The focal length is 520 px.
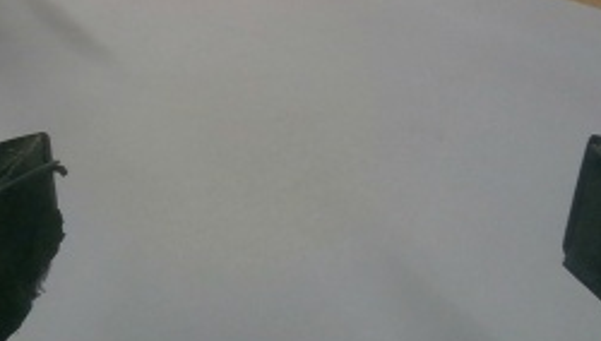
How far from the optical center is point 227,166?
0.26 m

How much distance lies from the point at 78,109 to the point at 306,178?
0.14m

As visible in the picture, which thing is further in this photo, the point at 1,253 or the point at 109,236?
the point at 109,236

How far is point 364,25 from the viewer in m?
0.39

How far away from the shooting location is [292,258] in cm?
21.8

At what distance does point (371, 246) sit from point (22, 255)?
0.17 m

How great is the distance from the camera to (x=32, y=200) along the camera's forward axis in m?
0.08

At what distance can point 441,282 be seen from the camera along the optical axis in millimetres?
213

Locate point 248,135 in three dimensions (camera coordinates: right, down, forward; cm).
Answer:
(-2.8, -1.9, 27.8)

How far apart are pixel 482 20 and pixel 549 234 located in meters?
0.22

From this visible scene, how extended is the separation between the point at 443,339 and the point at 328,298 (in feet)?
0.14

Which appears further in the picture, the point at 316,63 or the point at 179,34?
the point at 179,34

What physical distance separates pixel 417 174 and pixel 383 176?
1.7 cm

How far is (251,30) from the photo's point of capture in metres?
0.37

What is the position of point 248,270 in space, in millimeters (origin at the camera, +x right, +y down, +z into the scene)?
(-21, 40, 211)

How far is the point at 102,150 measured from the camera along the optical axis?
263 mm

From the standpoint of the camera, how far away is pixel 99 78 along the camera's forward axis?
31.6cm

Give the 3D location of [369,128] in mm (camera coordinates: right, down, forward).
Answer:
(37, -23, 288)

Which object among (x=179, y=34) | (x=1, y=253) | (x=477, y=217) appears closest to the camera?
(x=1, y=253)

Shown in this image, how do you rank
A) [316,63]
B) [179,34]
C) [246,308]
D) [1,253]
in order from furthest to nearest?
[179,34] → [316,63] → [246,308] → [1,253]

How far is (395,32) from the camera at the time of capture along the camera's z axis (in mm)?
379

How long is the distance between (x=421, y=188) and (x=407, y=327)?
3.04 inches

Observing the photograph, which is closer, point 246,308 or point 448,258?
point 246,308
